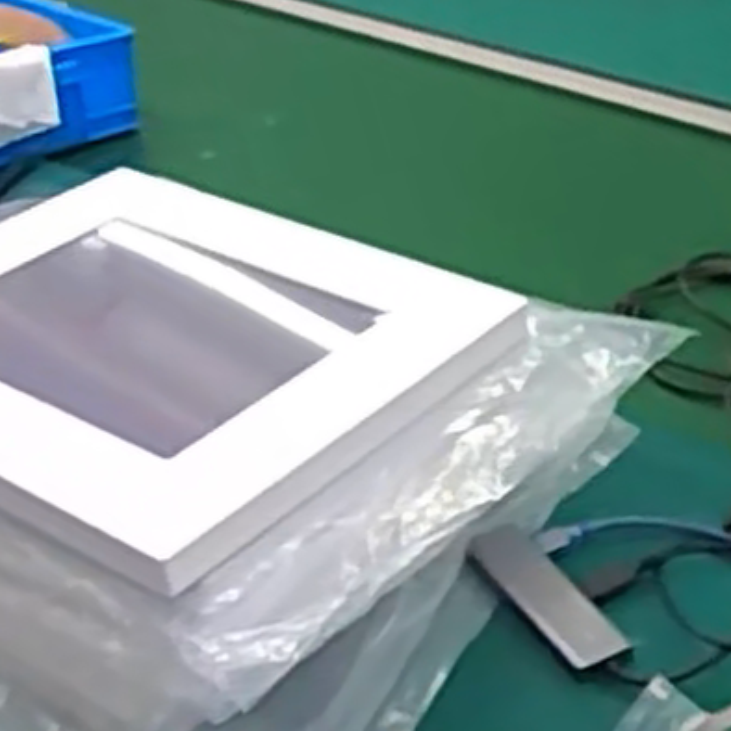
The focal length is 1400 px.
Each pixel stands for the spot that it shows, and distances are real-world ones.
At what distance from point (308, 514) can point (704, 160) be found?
0.636 metres

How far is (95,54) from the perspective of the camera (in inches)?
48.20

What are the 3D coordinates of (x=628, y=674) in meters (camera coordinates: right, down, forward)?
(0.115, 0.135, 0.601)

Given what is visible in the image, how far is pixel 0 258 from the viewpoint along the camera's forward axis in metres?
0.778

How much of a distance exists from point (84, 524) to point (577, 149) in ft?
2.310

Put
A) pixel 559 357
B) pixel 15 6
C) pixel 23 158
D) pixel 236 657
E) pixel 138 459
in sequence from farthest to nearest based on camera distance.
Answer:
1. pixel 15 6
2. pixel 23 158
3. pixel 559 357
4. pixel 138 459
5. pixel 236 657

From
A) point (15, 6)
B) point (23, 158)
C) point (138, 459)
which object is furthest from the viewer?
point (15, 6)

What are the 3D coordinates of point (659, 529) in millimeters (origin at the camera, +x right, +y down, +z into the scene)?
(145, 81, 680)

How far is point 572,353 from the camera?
712mm

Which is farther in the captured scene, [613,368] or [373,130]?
[373,130]

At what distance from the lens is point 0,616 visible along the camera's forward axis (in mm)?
630

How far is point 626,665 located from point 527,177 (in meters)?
0.627

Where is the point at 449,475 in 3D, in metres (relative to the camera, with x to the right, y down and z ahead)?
(0.038, 0.050, 0.626)

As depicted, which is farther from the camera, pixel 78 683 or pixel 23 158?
pixel 23 158

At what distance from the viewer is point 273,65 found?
1.430m

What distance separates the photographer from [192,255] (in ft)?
2.561

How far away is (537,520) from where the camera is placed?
700 millimetres

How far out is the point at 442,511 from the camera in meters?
0.614

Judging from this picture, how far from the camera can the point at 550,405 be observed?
0.675 m

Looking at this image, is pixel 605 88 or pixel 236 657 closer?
pixel 236 657

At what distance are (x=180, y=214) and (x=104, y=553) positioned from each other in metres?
0.303

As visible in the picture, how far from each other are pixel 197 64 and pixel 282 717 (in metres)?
1.002

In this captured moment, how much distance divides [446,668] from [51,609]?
0.174 meters
